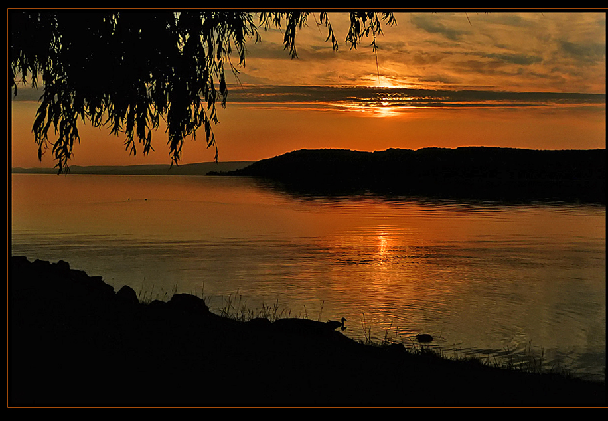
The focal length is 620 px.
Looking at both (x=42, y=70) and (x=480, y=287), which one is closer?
(x=42, y=70)

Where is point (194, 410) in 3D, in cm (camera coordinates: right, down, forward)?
(-82, 150, 464)

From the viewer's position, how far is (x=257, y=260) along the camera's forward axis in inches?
868

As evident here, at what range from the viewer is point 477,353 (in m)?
10.7

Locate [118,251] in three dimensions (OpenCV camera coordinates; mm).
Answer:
(-7024, 1546, 23388)

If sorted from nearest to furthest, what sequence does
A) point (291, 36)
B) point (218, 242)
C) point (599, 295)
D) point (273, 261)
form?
point (291, 36) → point (599, 295) → point (273, 261) → point (218, 242)

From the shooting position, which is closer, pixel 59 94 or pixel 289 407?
pixel 289 407

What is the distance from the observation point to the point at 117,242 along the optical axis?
2605 centimetres

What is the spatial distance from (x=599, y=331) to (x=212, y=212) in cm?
3402

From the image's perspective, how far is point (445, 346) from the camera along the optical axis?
11.0 metres

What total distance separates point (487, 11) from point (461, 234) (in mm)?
27231

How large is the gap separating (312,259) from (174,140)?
16.4 m

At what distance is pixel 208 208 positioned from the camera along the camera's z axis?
48.0 metres

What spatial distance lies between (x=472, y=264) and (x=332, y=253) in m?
5.59

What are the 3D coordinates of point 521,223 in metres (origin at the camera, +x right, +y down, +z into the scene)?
(12.27, 0.73, 34.69)

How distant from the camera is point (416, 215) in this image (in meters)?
42.1

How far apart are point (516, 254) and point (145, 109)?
786 inches

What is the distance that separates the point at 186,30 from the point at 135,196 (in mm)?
58845

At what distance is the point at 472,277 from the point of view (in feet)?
64.0

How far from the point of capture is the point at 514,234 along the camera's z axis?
30.2 m

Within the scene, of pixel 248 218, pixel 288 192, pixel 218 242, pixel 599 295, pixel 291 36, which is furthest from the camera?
pixel 288 192

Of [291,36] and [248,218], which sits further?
[248,218]

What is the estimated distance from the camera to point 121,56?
6.72 m
